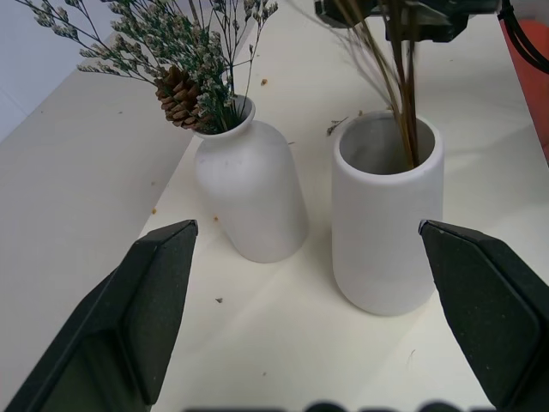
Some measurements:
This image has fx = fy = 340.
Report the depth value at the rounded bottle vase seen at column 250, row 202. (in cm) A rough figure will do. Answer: Approx. 23 centimeters.
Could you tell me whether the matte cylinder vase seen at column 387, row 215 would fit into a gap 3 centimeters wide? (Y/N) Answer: N.
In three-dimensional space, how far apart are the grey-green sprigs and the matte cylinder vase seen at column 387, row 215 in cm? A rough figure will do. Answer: Approx. 13 centimeters.
